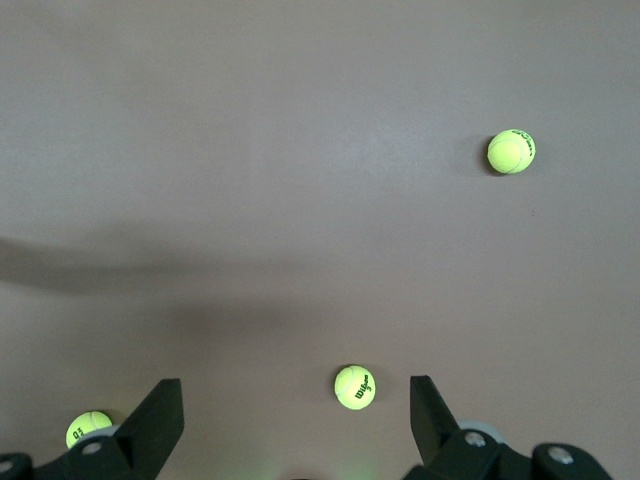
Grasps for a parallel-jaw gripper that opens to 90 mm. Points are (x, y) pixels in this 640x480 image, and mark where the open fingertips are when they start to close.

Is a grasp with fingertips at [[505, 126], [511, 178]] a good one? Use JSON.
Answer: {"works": true}

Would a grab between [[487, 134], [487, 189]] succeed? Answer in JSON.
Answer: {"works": false, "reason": "slips"}

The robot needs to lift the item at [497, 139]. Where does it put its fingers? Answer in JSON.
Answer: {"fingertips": [[503, 125], [511, 179]]}

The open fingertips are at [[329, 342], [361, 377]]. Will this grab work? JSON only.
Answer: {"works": false, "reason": "finger_hits_object"}

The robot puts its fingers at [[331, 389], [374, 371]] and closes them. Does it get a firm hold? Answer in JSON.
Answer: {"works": true}

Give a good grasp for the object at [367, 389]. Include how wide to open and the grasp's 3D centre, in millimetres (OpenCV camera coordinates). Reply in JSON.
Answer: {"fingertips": [[329, 388], [380, 381]], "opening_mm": 85, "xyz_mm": [54, 239, 643]}

